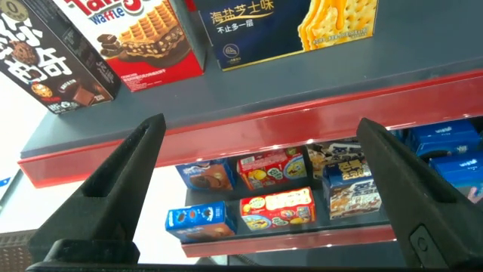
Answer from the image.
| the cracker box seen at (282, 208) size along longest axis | 6 inches |
